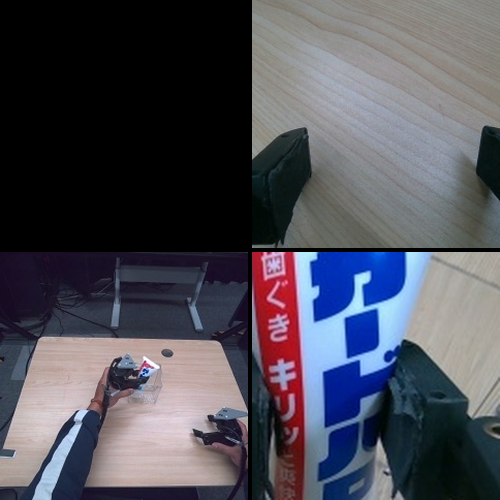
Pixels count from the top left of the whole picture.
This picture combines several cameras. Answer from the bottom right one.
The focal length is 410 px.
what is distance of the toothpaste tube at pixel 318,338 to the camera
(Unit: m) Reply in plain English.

0.079 metres, roughly.

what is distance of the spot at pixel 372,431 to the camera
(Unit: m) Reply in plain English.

0.095 metres, roughly.

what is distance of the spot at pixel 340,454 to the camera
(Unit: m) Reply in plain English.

0.092 metres, roughly.

